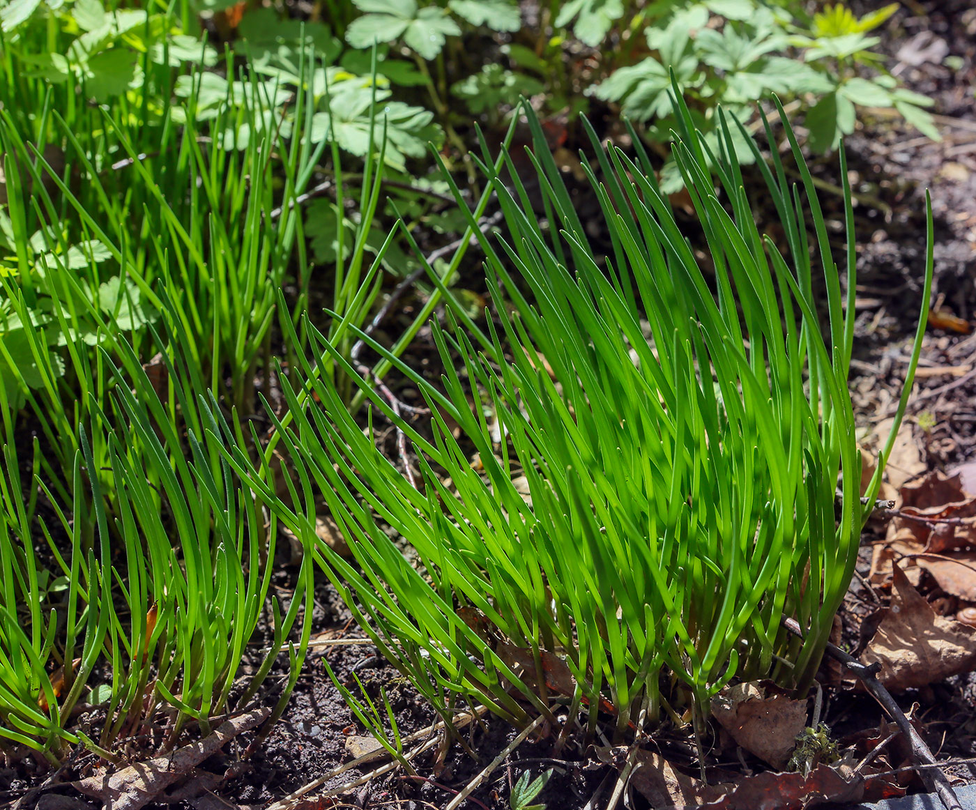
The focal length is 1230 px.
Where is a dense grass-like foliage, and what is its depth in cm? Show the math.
Location: (613, 454)
Opposite edges: (413, 678), (847, 190)
Size in the image = √((847 - 413)² + (678 - 190)²) = 653 px
Actual size ≈ 21.2 cm
Distance from the camera = focal length · actual size / size in the image = 1230 · 21.2 / 653 = 39.9 cm
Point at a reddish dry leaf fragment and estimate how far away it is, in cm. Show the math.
Location: (760, 720)
Opposite edges: (719, 695), (795, 742)
Size in the image = √((795 - 719)² + (742 - 695)²) = 89 px
Actual size ≈ 3.1 cm
Distance from the camera = focal length · actual size / size in the image = 1230 · 3.1 / 89 = 42.8 cm
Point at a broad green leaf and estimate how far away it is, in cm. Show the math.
Location: (647, 87)
Opposite edges: (597, 97), (699, 72)
Size in the image = √((699 - 597)² + (97 - 72)²) = 105 px
Actual size ≈ 5.5 cm
Distance from the camera = focal length · actual size / size in the image = 1230 · 5.5 / 105 = 64.4 cm
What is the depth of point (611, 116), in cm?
77.1
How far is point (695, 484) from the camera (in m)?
0.40
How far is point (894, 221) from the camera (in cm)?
72.2
